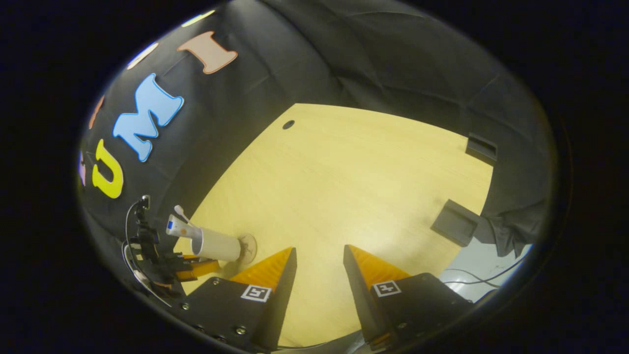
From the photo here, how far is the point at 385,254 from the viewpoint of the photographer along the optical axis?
0.648ft

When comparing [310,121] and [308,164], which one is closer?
[308,164]

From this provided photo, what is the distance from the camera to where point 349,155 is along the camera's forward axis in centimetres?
34.3

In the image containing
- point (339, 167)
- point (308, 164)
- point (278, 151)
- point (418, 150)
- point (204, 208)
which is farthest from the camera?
point (204, 208)

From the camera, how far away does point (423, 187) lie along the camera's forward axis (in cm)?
22.1

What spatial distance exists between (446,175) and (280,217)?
0.351 m

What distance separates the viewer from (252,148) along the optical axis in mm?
640

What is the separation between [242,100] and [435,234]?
80.4 centimetres

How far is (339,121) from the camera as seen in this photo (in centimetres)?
43.3

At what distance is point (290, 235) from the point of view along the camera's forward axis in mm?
301

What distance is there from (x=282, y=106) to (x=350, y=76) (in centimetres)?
37.1

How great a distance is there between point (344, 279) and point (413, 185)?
0.692ft

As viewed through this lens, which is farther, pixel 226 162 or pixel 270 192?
pixel 226 162

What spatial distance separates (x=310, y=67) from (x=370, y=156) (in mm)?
637

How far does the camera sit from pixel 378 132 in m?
0.336

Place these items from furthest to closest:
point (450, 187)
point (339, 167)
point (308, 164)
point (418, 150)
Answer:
point (308, 164) > point (339, 167) > point (418, 150) > point (450, 187)

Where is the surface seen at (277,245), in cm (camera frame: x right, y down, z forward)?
(-8.0, 15.5, 30.2)

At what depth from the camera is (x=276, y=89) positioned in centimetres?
63.1

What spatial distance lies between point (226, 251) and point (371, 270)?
1.029 ft

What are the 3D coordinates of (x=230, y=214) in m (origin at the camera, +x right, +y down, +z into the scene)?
(-0.275, 0.123, 0.448)

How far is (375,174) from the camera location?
28.5 centimetres

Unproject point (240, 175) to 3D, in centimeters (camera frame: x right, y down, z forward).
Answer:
(-28.4, -2.5, 55.4)

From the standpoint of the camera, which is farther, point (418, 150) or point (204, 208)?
point (204, 208)
